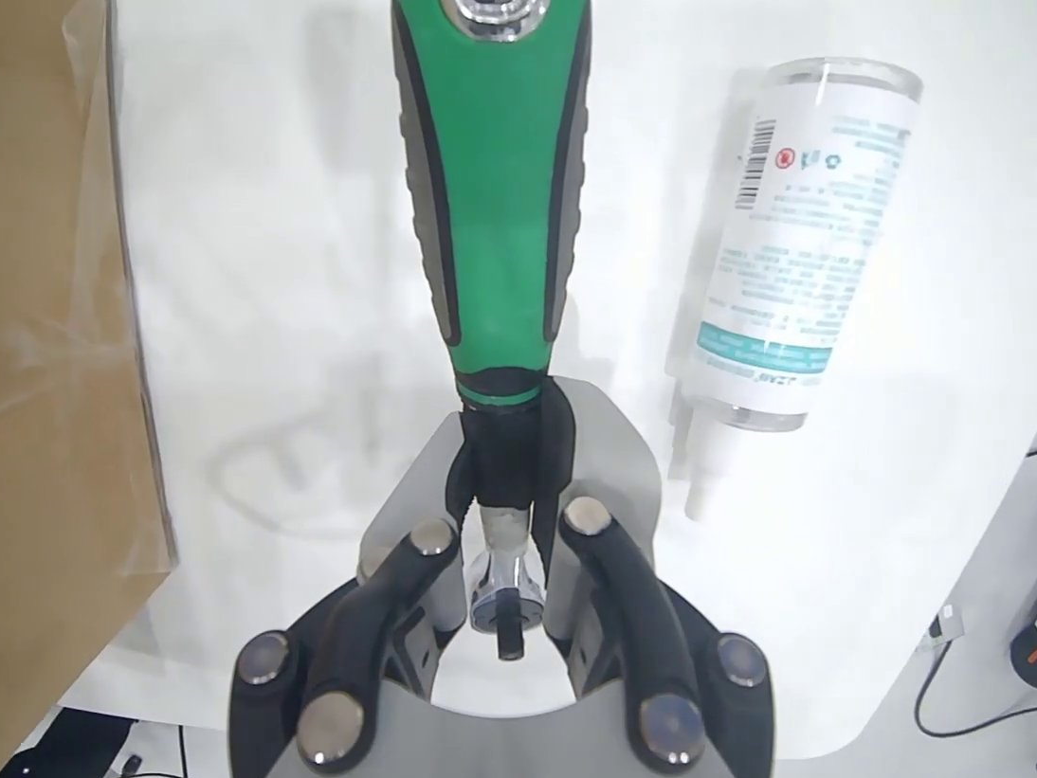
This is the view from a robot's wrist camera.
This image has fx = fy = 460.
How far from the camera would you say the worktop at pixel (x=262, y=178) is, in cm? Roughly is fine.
14 cm or so.

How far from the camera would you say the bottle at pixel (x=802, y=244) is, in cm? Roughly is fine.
12 cm or so.

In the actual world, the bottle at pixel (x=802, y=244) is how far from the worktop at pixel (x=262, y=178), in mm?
Best guess: 163 mm.

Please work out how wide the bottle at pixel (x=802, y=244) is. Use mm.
Roughly 36 mm.

